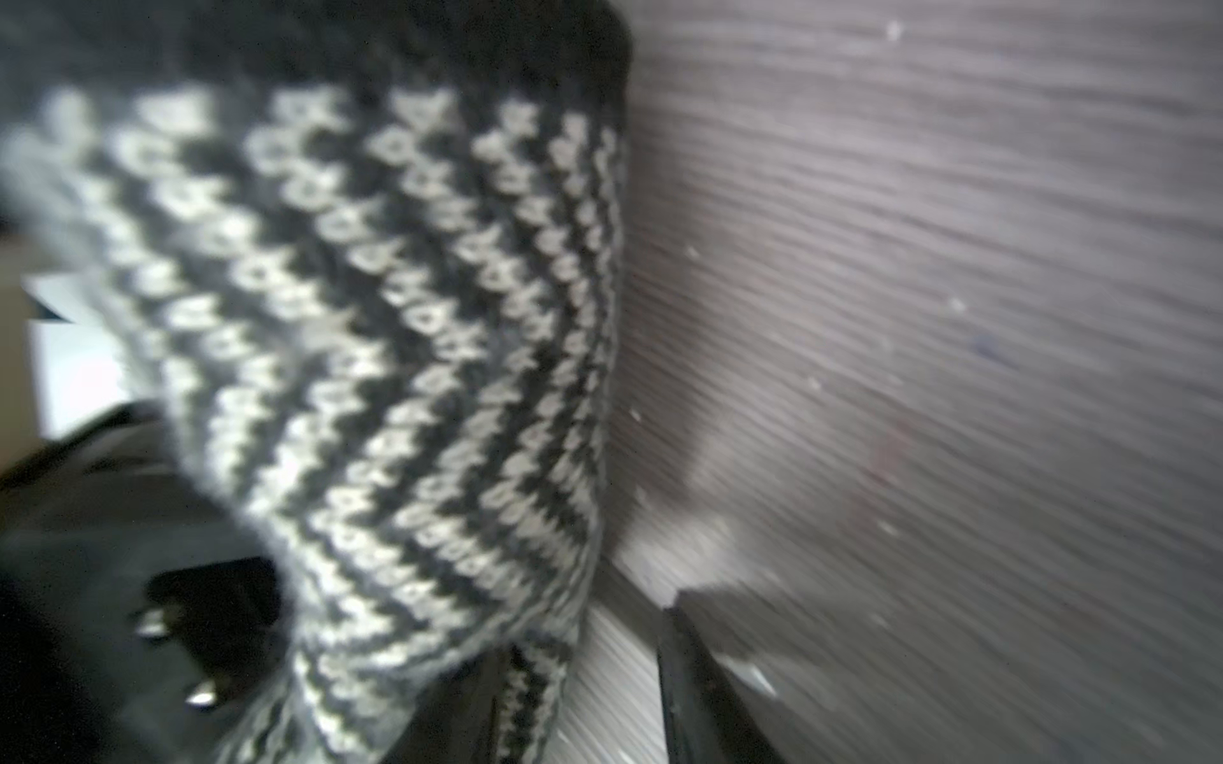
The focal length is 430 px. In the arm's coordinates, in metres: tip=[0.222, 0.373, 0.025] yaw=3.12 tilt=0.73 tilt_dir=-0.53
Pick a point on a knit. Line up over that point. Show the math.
Knit: pixel (409, 345)
Going straight down, the gripper lands at: (599, 627)
Offset right in the picture: about 0.003 m
Offset up in the picture: about 0.059 m
Picture right, in the arm's axes = (cos(yaw), sin(yaw)) = (cos(3.12), sin(3.12)) = (-1.000, 0.022)
Picture up, in the arm's axes = (-sin(yaw), cos(yaw)) = (-0.022, -1.000)
Move = offset right * picture right + offset up * picture up = 0.003 * (-1.000, 0.022) + 0.059 * (-0.022, -1.000) = (-0.004, -0.059) m
New position = tip + move = (0.222, 0.373) + (-0.004, -0.059) = (0.218, 0.314) m
Distance to move = sqrt((-0.004)^2 + (-0.059)^2) = 0.059 m
Already lined up (within 0.02 m)? 0.059 >= 0.02, so no
